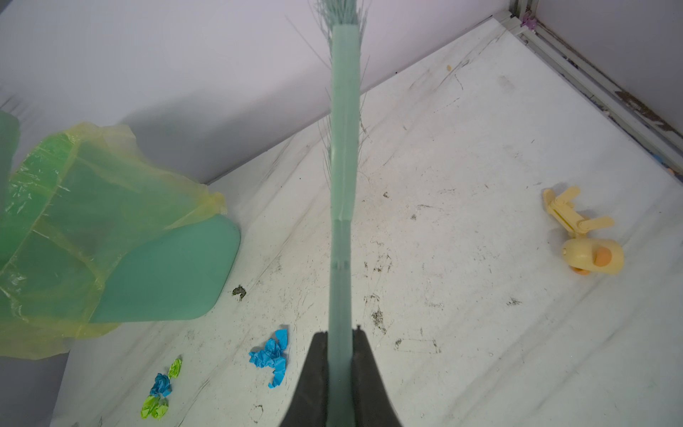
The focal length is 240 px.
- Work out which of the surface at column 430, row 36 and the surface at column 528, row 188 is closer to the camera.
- the surface at column 528, row 188
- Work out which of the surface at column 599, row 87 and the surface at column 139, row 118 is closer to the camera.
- the surface at column 599, row 87
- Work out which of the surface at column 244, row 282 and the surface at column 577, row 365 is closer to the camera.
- the surface at column 577, row 365
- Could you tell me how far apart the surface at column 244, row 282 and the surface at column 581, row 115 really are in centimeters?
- 55.1 centimeters
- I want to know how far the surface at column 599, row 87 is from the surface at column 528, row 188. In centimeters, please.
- 18.9 centimeters
